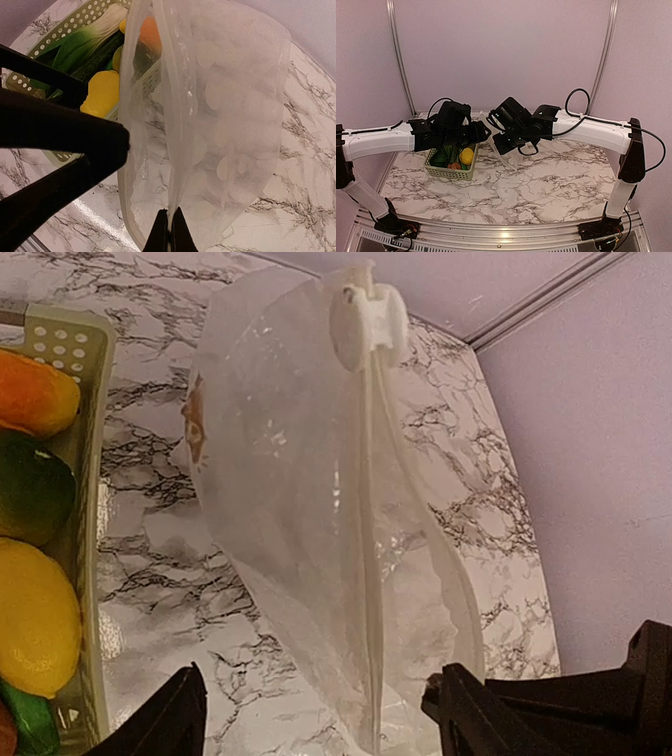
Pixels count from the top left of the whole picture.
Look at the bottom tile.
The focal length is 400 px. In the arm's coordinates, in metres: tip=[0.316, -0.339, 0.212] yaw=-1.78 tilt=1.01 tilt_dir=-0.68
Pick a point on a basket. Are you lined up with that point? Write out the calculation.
Basket: pixel (82, 344)
Going straight down, the gripper lands at: (154, 657)
Error right in the image ≈ -0.095 m
Error up in the image ≈ 0.189 m
Image right, in the arm's axes = (cos(yaw), sin(yaw)) = (cos(-1.78), sin(-1.78)) = (-0.208, -0.978)
Image up, in the arm's axes = (-sin(yaw), cos(yaw)) = (0.978, -0.208)
Move = error right * image right + error up * image up = -0.095 * (-0.208, -0.978) + 0.189 * (0.978, -0.208) = (0.205, 0.054) m
New position = tip + move = (0.316, -0.339) + (0.205, 0.054) = (0.521, -0.285) m
Length of the move = sqrt(0.205^2 + 0.054^2) = 0.212 m
Lined up (within 0.02 m)? 0.212 >= 0.02, so no
